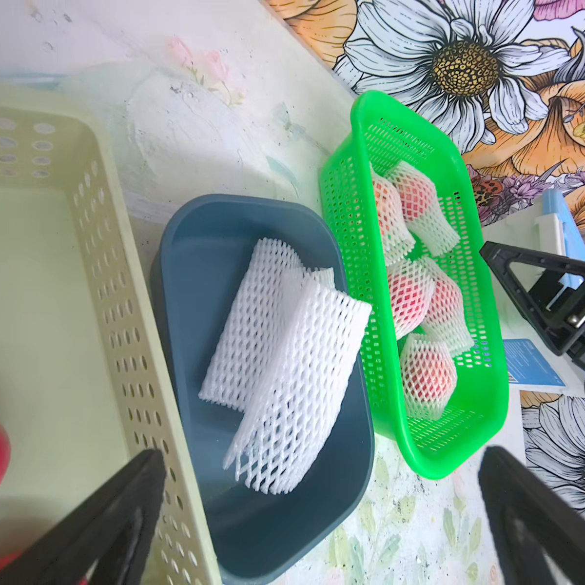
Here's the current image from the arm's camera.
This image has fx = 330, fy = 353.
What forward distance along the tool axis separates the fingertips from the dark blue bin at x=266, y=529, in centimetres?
8.2 centimetres

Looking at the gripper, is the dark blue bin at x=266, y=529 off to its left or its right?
left

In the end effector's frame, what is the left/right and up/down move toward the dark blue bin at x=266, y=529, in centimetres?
left by 4.6 centimetres; down by 18.3 centimetres

